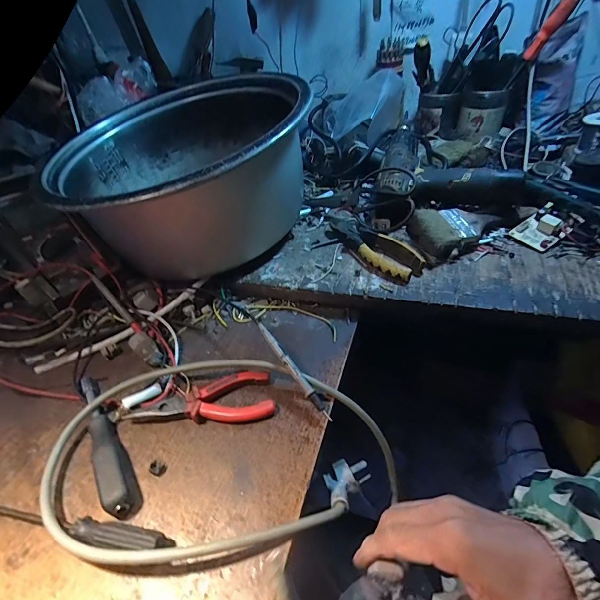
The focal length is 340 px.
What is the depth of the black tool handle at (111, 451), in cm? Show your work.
Opposite edges: (81, 378), (129, 518)
Physical span across the line of sight ≈ 14.5 cm
Span in pixels = sqrt((129 - 81)^2 + (518 - 378)^2) = 148 px
Depth = focal length * physical span / span in pixels = 340 * 14.5 / 148 = 33.3 cm
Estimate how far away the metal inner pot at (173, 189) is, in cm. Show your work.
Opposite edges: (35, 193), (312, 100)
Physical span across the line of sight ≈ 41.2 cm
Span in pixels = sqrt((312 - 35)^2 + (193 - 100)^2) = 292 px
Depth = focal length * physical span / span in pixels = 340 * 41.2 / 292 = 48.0 cm
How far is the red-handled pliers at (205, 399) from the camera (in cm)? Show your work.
Opposite edges: (122, 416), (269, 381)
Physical span across the line of sight ≈ 15.6 cm
Span in pixels = sqrt((269 - 122)^2 + (416 - 381)^2) = 151 px
Depth = focal length * physical span / span in pixels = 340 * 15.6 / 151 = 35.1 cm
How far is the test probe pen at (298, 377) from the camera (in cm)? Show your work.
Opposite edges: (257, 325), (331, 420)
Physical span across the line of sight ≈ 12.3 cm
Span in pixels = sqrt((331 - 257)^2 + (420 - 325)^2) = 120 px
Depth = focal length * physical span / span in pixels = 340 * 12.3 / 120 = 34.9 cm
